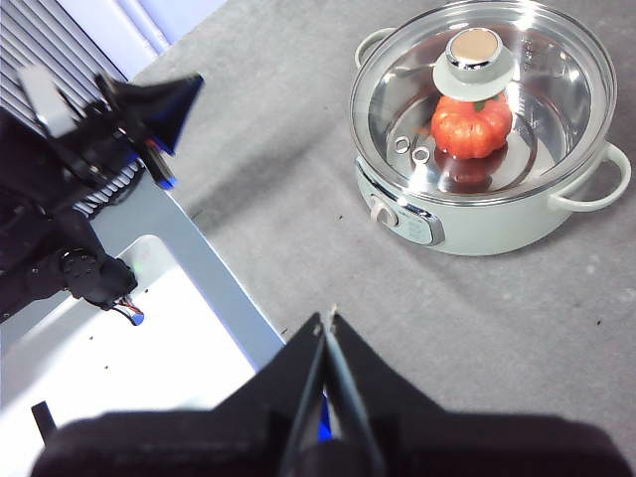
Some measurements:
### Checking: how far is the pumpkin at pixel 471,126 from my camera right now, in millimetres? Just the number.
453

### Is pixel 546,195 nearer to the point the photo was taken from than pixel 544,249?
Yes

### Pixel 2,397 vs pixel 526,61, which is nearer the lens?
pixel 526,61

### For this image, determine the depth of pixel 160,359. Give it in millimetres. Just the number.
548

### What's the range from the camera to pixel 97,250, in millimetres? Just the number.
501

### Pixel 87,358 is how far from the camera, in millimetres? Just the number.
575

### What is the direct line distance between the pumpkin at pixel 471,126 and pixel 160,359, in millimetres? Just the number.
445

